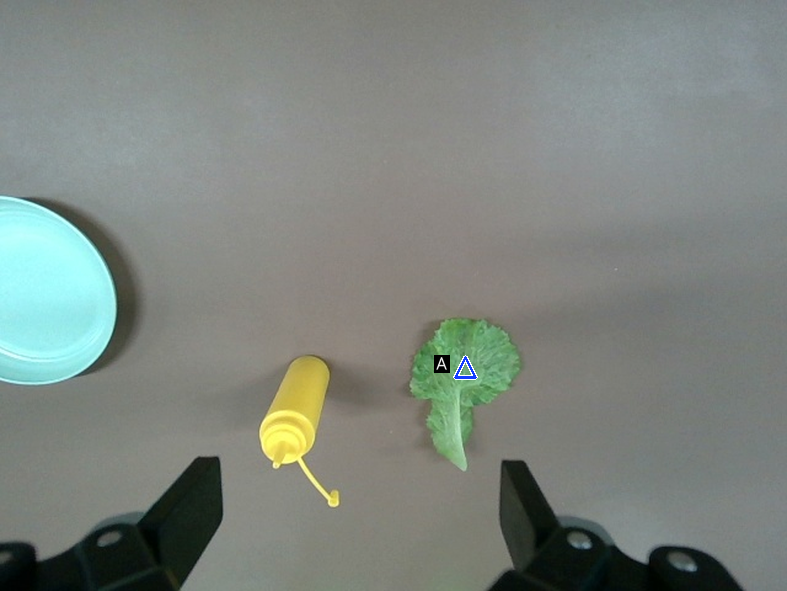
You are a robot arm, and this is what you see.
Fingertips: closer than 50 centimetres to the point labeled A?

yes

